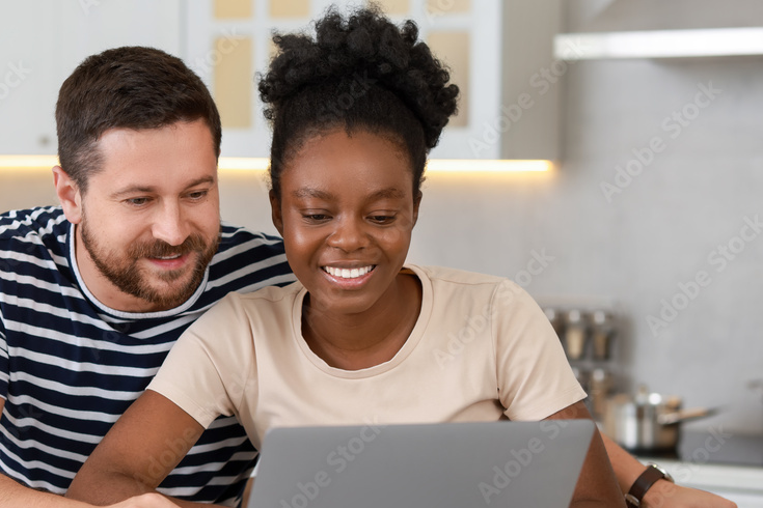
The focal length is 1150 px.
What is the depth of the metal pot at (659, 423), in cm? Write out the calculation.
Edges: (602, 421), (718, 410)
Physical span ≈ 26.7 cm
Span in pixels = √((718 - 602)² + (421 - 410)²) = 117 px
Distance = focal length · physical span / span in pixels = 1150 · 26.7 / 117 = 262.4 cm
